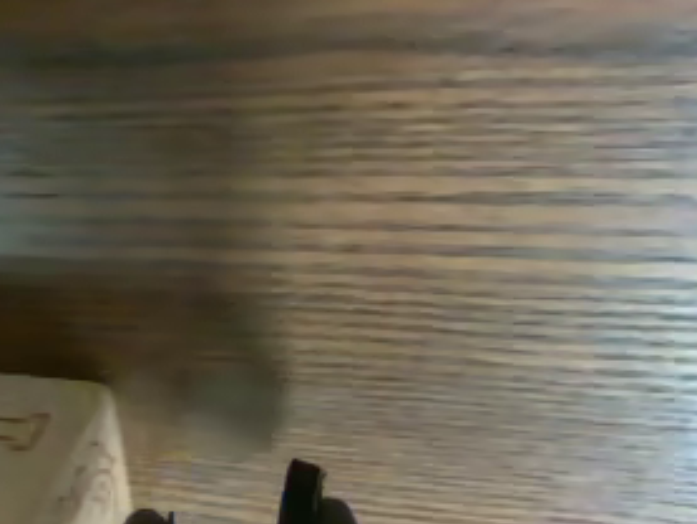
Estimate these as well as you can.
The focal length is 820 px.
Input: Estimate the camera's range to the surface at x=36, y=313. [m]
Output: about 0.105m
Input: Distance of the surface at x=308, y=139 from camera < 0.14m?
Output: yes
Input: Is the surface at x=134, y=157 less than 0.2m from the camera?
Output: yes
Input: what is distance of the surface at x=413, y=107 to the camera
[m]
Output: about 0.087m
Input: Please report the distance between the lens and the surface at x=647, y=306. [m]
Output: about 0.095m
Input: What distance separates the surface at x=590, y=452 from the camera (m)?
Output: about 0.105m
Input: I'm wondering how far the surface at x=647, y=306 is from the surface at x=134, y=157. [m]
Output: about 0.058m
